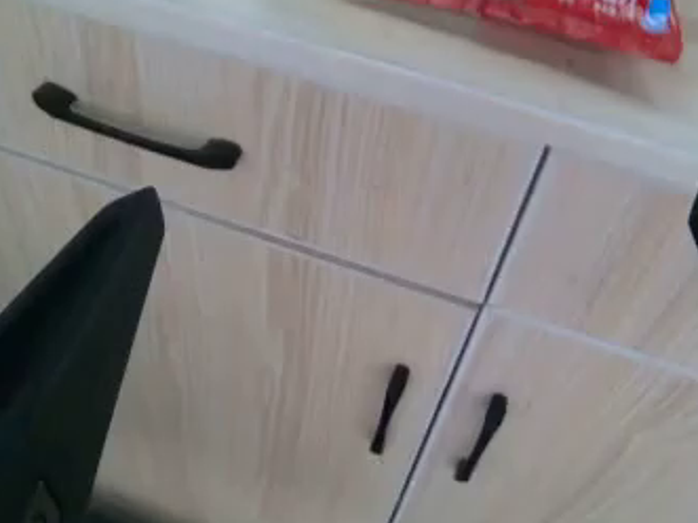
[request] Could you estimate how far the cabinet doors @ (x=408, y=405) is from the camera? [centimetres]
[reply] 59.0 centimetres
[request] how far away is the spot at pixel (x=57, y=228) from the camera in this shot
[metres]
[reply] 0.555 metres
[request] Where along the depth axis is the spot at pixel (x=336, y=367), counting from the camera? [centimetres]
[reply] 57.7 centimetres
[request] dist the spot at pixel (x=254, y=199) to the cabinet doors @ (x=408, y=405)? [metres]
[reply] 0.248 metres
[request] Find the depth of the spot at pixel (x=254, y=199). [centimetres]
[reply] 43.6 centimetres
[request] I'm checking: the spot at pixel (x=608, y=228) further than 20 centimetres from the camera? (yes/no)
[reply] yes
